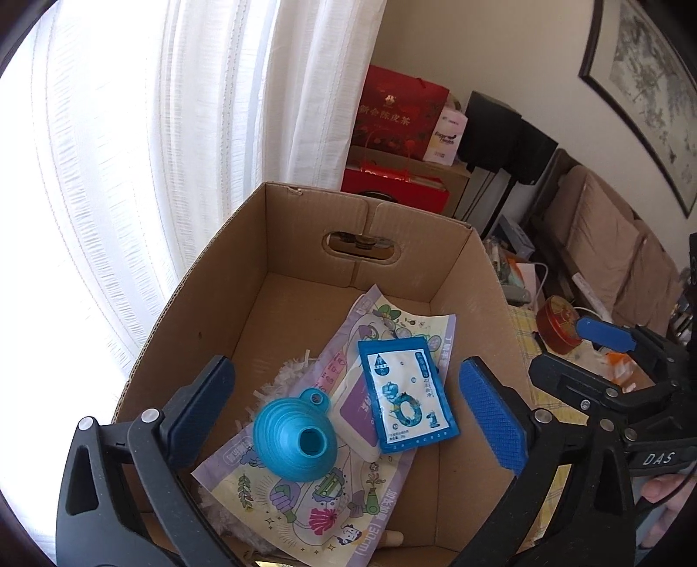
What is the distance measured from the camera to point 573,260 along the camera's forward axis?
0.782m

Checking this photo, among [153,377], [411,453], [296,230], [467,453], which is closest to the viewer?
[153,377]

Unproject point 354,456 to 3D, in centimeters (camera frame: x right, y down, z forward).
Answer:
(0.7, 14.5, 18.9)

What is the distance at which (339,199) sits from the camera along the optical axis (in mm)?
292

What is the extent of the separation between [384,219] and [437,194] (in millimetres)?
359

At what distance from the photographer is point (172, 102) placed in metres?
0.140

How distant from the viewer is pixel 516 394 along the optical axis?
2.95 inches

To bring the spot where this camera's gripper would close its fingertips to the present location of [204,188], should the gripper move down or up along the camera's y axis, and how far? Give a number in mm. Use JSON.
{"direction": "up", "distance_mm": 120}

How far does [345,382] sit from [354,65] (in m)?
0.293

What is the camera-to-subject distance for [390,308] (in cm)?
36.7

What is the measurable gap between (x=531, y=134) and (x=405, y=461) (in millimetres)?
1034

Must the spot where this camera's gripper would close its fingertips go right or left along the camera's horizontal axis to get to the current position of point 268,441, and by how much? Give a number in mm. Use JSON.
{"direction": "left", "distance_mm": 50}

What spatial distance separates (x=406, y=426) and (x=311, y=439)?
11.6 centimetres

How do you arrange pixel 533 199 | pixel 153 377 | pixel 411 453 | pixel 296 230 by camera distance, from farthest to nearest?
pixel 533 199 → pixel 296 230 → pixel 411 453 → pixel 153 377

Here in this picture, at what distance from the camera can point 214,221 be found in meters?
0.243

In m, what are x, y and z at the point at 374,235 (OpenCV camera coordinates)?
(0.035, -0.054, 0.320)

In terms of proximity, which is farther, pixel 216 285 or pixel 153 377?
pixel 216 285

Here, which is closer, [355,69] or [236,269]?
[355,69]

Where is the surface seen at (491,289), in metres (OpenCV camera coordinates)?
(0.142, 0.008, 0.236)

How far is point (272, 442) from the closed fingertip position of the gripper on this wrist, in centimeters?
8.5

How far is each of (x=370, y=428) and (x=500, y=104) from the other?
34.07 inches

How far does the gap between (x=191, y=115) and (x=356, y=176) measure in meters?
0.444

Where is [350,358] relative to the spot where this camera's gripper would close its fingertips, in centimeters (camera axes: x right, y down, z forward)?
(0.5, 4.1, 12.5)

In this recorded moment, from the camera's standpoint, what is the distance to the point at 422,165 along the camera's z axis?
629 millimetres

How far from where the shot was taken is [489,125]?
61.3 cm

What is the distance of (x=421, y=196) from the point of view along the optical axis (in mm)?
595

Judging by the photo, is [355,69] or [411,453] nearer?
[355,69]
